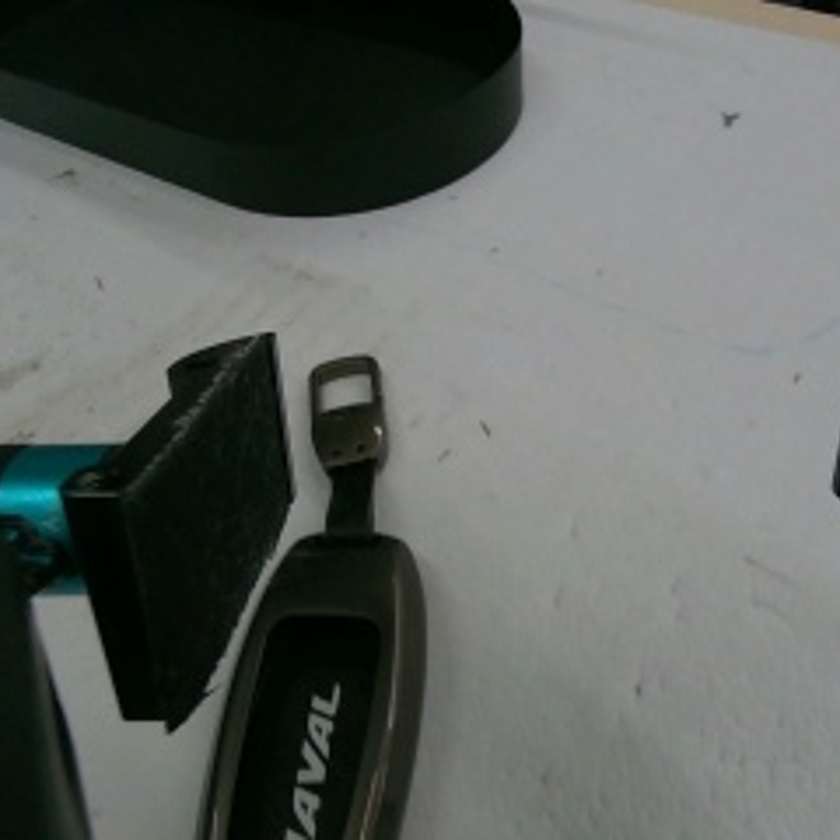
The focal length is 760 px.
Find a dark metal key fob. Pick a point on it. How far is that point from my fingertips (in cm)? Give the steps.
Where the fingertips would meet: pixel (562, 477), depth ≈ 11.2 cm
Dark metal key fob: pixel (316, 743), depth ≈ 15.5 cm
Ahead = object depth - fingertip depth = 15.5 - 11.2 = 4.3 cm
Right of the fingertips ≈ -4.7 cm
Down from the fingertips ≈ 5.8 cm
Total distance = √(ahead² + right² + down²) = √(4.3² + (-4.7)² + 5.8²) = 8.6 cm
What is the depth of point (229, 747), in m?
0.152
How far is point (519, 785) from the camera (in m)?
0.155
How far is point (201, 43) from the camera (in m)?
0.375
